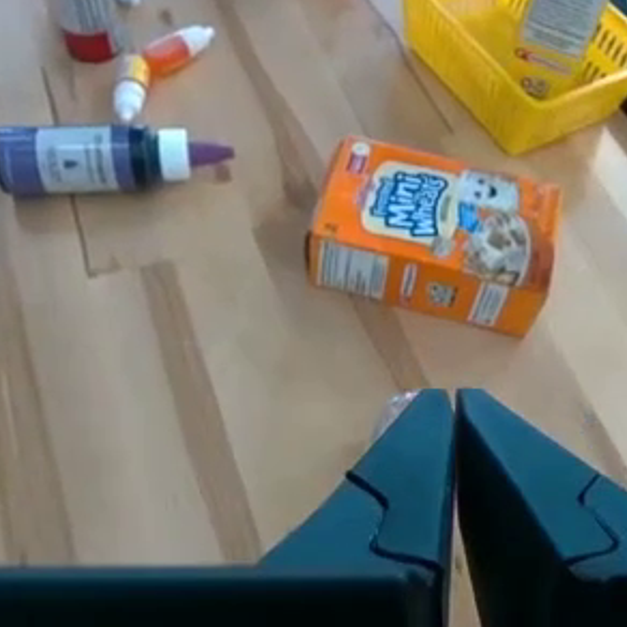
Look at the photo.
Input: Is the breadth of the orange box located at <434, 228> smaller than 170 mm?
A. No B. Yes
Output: B
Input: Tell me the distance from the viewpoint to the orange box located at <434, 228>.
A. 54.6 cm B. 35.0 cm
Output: B
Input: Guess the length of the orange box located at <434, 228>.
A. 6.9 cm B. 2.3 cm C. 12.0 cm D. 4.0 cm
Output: C
